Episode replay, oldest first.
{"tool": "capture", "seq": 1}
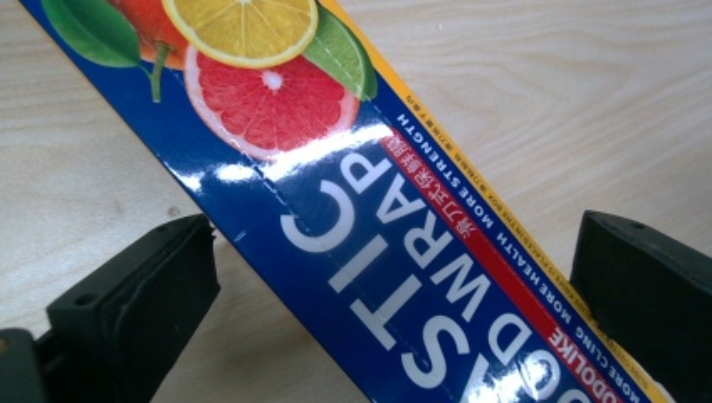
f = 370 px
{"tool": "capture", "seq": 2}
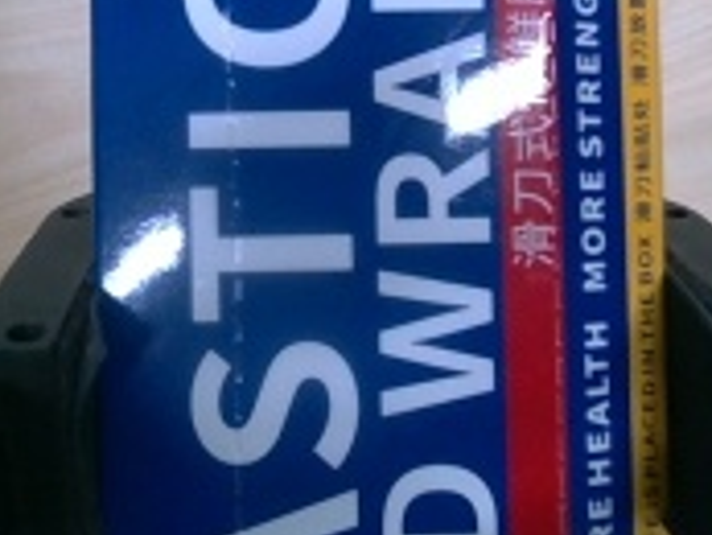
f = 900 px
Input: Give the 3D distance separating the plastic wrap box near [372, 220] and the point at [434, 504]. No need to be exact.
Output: 3 cm
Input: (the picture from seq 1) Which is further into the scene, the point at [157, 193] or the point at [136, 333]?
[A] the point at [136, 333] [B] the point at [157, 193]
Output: B
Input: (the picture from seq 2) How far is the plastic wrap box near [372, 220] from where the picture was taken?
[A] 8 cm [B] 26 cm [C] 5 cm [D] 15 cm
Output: A
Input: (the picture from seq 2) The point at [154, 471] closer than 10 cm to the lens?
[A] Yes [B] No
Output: A
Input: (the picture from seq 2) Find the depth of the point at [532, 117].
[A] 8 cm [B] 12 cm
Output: A
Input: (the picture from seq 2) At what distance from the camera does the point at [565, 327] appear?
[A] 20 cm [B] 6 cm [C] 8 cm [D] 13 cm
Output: C
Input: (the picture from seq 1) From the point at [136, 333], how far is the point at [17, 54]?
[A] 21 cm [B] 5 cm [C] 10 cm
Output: C
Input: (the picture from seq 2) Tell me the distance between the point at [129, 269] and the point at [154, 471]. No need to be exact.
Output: 2 cm
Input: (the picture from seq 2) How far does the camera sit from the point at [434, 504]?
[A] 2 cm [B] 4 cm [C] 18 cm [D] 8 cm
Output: D
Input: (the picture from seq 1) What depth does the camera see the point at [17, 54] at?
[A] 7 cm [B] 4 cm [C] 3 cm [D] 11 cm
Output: D
